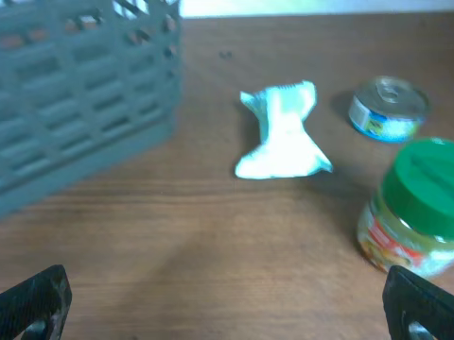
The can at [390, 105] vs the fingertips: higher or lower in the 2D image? higher
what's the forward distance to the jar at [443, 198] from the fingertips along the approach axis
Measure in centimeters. 8.1 centimeters
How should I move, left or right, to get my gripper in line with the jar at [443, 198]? right
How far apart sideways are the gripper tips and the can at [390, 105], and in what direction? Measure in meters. 0.168 meters right
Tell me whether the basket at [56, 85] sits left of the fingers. yes
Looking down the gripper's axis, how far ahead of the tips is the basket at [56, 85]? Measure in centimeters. 14.5 centimeters
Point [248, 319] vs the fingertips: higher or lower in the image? lower
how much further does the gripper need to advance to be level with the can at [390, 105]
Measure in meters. 0.250 meters
